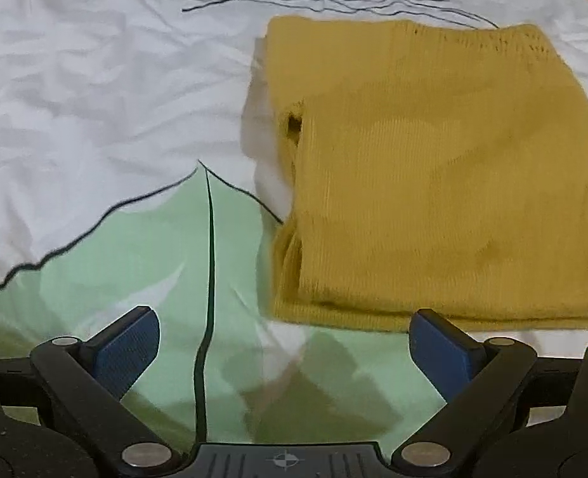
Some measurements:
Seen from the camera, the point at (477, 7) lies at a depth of 391mm.
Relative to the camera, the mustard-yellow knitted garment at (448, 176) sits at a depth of 214mm.
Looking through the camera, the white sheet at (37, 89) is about 296mm away.
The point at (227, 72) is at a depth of 305mm.
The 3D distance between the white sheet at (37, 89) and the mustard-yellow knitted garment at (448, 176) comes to 284mm.
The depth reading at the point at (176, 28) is 349mm.
